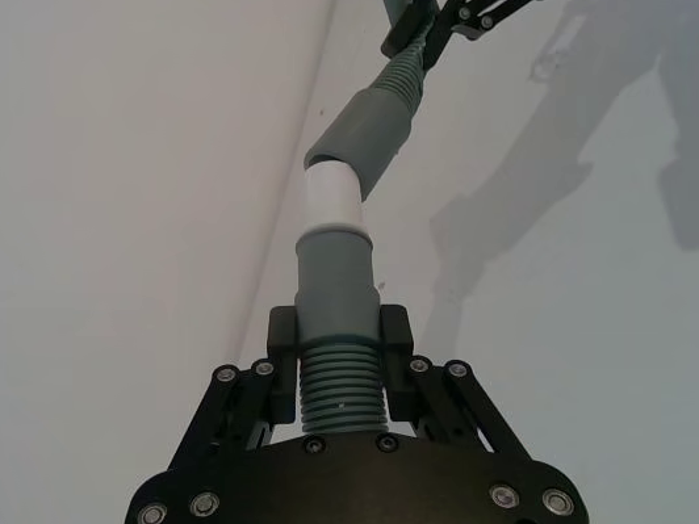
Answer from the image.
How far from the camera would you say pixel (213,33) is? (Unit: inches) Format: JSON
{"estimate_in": 22.3}
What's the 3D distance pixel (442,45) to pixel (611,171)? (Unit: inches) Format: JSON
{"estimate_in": 5.5}
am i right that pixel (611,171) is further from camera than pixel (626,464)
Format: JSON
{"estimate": true}
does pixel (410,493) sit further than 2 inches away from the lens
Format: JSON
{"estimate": true}
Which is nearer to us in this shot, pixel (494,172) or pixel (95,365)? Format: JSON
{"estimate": "pixel (494,172)"}
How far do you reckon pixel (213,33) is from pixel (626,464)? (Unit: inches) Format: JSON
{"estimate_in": 21.9}
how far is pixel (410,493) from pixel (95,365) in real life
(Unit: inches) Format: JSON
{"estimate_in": 15.7}
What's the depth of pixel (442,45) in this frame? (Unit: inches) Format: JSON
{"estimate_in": 8.4}
